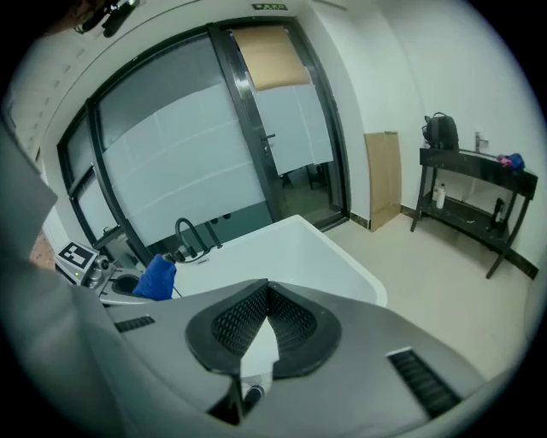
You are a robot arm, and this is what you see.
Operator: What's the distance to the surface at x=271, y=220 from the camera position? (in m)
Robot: It's 1.344 m away.
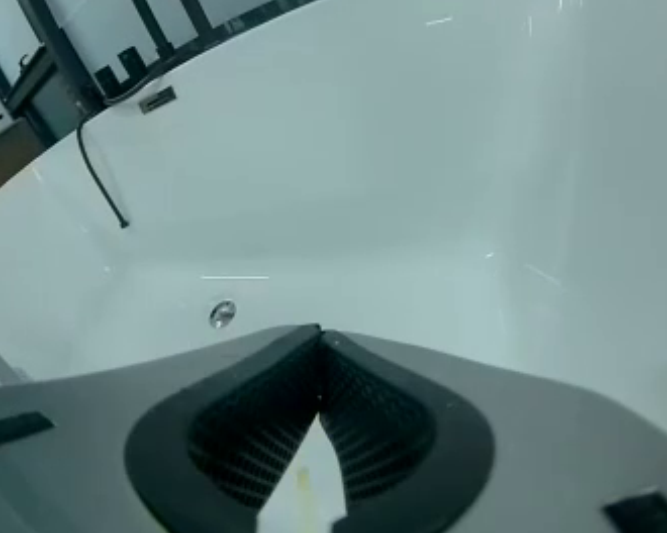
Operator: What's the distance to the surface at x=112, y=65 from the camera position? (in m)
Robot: It's 0.925 m away.
